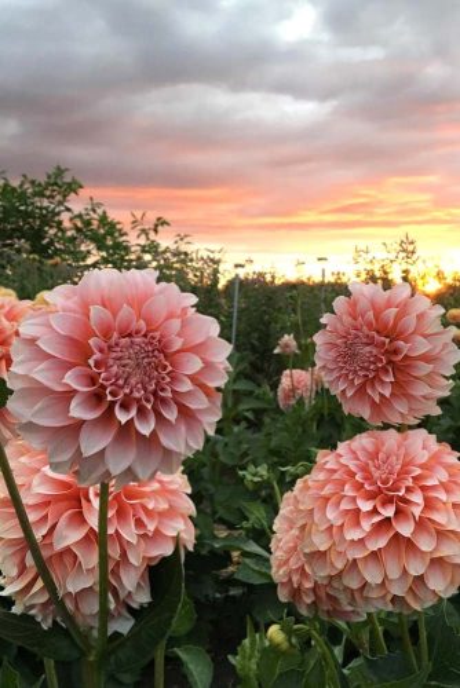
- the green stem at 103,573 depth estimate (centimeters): 85
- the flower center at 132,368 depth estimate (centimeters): 82
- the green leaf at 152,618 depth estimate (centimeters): 90
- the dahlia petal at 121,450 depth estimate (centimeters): 81
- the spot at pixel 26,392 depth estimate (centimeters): 82
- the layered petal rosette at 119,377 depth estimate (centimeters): 82
